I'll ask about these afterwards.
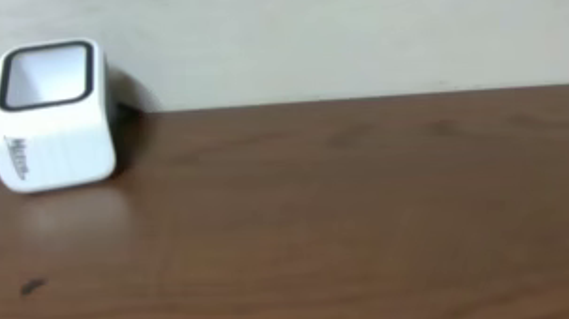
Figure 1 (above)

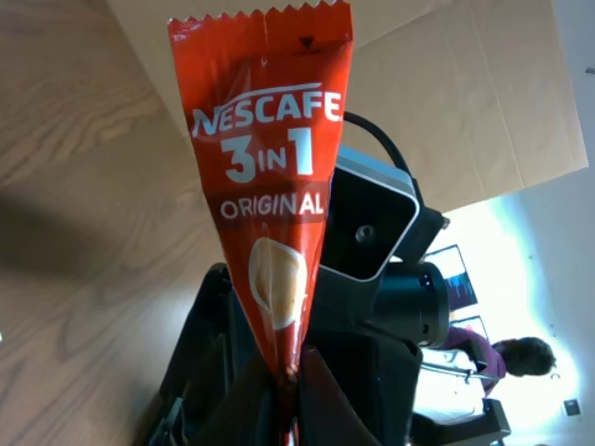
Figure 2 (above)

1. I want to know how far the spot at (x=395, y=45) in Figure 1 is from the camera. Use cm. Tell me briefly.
Around 57.8 centimeters.
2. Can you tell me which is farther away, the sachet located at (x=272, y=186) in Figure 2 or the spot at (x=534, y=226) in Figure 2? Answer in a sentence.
The spot at (x=534, y=226) in Figure 2 is farther.
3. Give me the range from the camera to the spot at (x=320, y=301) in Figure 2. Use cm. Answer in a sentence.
The spot at (x=320, y=301) in Figure 2 sits about 17.3 centimeters away.
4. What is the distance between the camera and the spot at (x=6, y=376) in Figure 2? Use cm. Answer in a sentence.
It's about 42.2 centimeters away.
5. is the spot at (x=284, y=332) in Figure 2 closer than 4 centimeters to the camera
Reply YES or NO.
NO
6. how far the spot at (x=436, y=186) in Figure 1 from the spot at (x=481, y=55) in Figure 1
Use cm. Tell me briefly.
Around 19.3 centimeters.
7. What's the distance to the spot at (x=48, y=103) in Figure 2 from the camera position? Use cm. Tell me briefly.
Estimated at 60.3 centimeters.
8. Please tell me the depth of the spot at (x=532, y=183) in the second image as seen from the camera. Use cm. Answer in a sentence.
It's 86.0 centimeters away.
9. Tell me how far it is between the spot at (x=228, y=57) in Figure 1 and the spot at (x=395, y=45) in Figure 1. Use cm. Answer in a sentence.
They're about 16.0 centimeters apart.
